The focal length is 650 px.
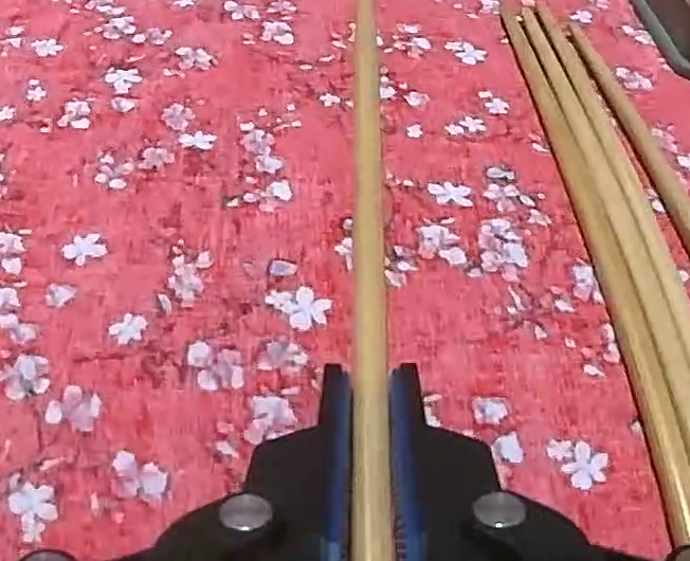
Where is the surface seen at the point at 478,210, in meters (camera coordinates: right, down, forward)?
(0.034, -0.018, 0.161)

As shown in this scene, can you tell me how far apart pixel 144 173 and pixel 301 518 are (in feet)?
0.381

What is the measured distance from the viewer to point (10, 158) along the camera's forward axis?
0.170 meters

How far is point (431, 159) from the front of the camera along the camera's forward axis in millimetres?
170

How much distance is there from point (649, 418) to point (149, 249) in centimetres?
12.1

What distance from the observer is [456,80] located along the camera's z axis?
0.189 meters

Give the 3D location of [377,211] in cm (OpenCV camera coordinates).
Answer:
(0.8, -1.6, 15.2)

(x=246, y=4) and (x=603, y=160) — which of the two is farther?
(x=246, y=4)

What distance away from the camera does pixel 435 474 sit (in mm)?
87

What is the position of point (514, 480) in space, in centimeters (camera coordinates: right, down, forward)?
(3.3, 4.0, 12.3)

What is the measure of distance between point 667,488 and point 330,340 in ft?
0.259

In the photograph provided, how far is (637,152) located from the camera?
17.3 cm

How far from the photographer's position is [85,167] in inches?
6.60

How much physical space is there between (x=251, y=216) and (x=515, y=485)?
88mm

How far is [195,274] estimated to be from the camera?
0.149 metres

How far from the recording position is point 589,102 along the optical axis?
178 millimetres

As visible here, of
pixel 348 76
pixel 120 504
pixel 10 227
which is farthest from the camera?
pixel 348 76

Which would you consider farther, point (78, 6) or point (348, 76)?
point (78, 6)

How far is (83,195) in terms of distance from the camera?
0.162 m

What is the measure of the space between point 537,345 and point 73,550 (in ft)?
0.351

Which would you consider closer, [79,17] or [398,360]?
[398,360]

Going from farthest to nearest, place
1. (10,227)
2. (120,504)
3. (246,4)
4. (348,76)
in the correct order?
(246,4), (348,76), (10,227), (120,504)

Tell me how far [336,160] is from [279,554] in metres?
0.117
